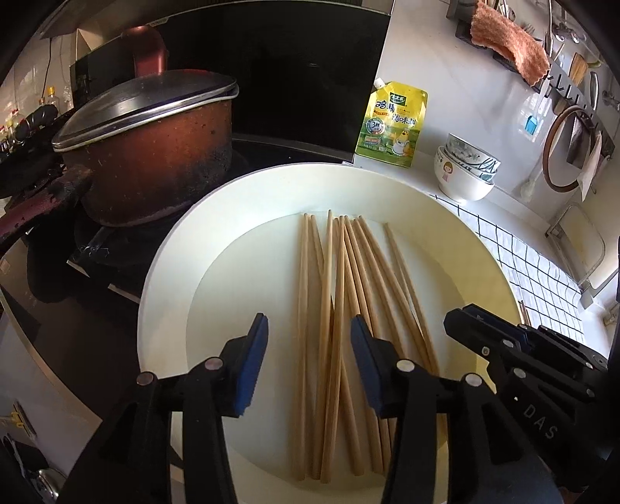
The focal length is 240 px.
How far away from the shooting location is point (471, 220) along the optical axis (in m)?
0.340

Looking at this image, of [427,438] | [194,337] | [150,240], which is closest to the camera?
[427,438]

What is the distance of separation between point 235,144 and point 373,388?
0.450m

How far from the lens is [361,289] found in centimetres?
19.7

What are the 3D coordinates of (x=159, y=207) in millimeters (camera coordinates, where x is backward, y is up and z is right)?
(-158, 41, -118)

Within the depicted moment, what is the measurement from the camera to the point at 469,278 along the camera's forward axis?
0.205 m

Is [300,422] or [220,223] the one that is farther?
[220,223]

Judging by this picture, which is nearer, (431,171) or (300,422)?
(300,422)

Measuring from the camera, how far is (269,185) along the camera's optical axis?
207mm

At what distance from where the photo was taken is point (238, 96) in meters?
0.351

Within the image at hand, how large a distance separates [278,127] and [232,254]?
30.7 cm

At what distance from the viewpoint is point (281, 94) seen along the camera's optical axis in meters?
0.341

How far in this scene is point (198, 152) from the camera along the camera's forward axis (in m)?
0.157

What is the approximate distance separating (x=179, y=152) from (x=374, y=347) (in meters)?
0.174

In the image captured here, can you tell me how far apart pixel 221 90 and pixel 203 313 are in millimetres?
171

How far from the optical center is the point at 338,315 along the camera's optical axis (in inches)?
7.15

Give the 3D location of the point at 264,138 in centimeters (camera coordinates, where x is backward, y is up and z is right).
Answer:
(-41.0, 23.4, -8.7)

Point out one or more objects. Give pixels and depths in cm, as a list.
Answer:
- round white plate (162, 271): 12.7 cm
